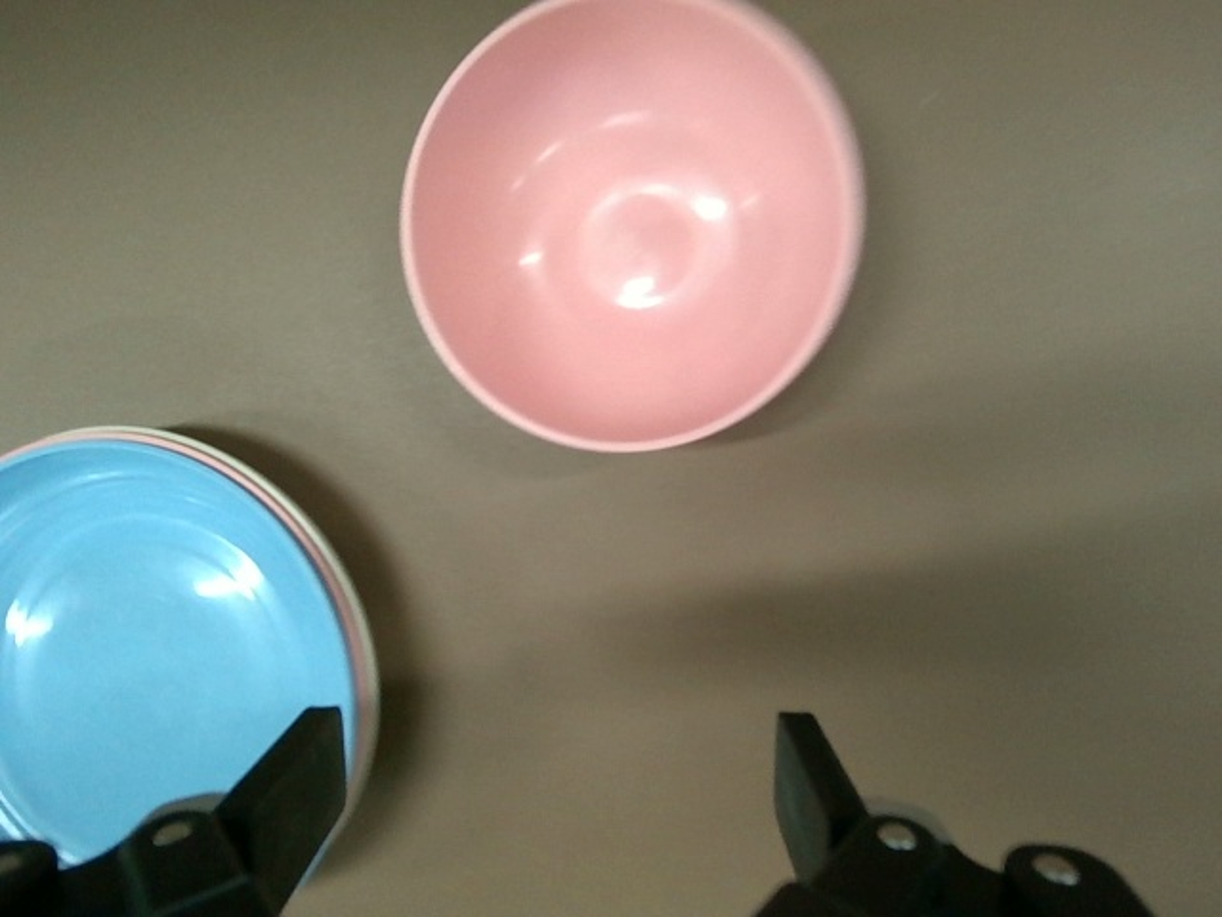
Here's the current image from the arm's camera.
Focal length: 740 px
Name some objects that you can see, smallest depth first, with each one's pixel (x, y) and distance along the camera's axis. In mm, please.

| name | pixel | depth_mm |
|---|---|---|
| pink bowl | [627, 224] | 259 |
| blue plate | [161, 629] | 303 |

